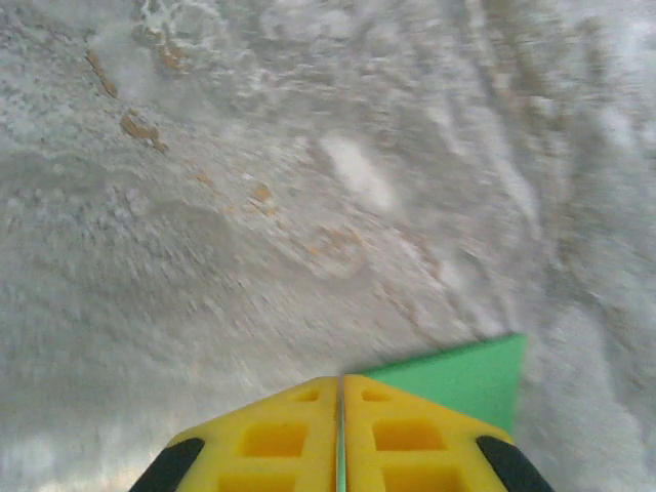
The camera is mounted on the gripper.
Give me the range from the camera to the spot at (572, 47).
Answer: 172 millimetres
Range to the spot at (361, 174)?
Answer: 129 millimetres
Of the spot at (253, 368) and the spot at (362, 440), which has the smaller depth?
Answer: The spot at (362, 440)
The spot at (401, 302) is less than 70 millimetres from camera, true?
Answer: No
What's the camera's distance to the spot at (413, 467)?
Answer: 57 millimetres
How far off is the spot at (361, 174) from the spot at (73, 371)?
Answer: 95 millimetres
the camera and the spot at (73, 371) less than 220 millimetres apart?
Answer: Yes
